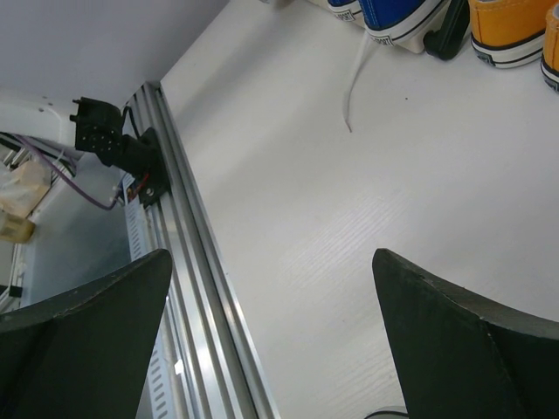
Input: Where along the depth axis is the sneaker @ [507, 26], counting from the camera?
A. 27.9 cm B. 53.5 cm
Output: A
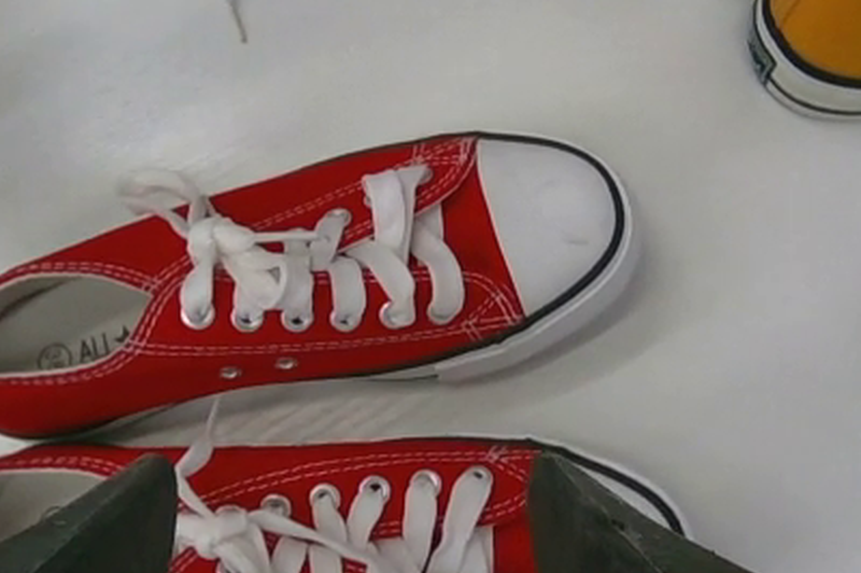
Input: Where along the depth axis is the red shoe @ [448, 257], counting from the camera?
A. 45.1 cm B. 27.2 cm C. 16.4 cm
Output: B
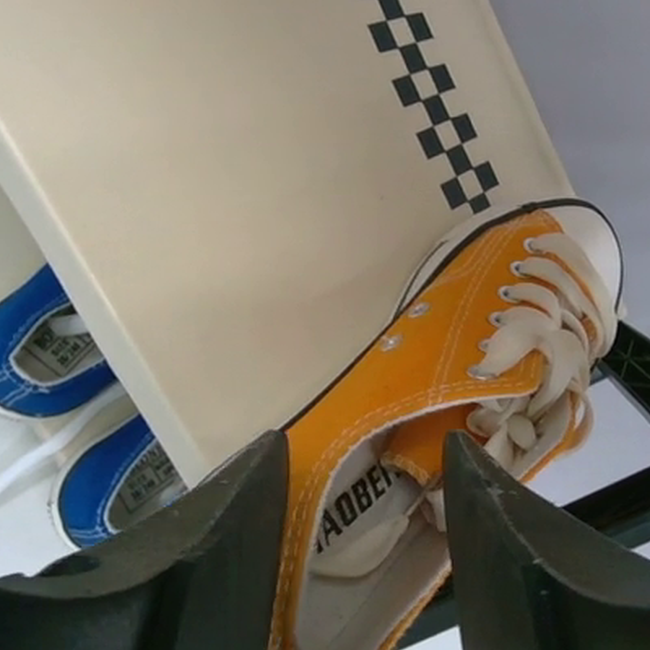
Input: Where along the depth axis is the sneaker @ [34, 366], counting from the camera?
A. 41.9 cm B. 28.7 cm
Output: B
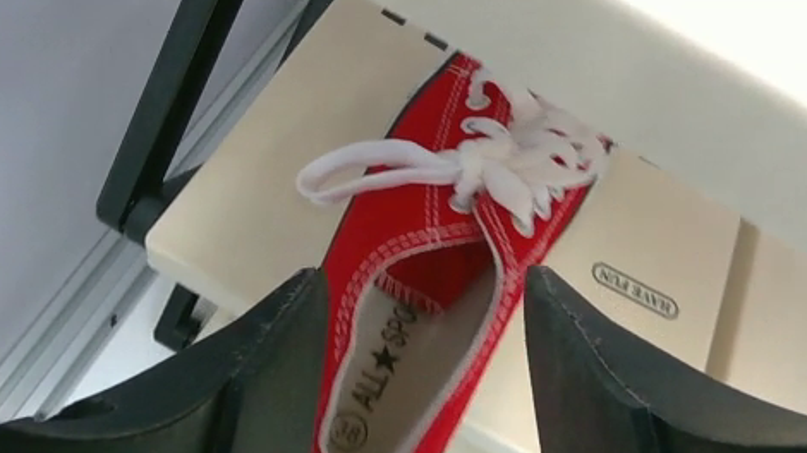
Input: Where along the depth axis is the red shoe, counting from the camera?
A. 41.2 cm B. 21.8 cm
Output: B
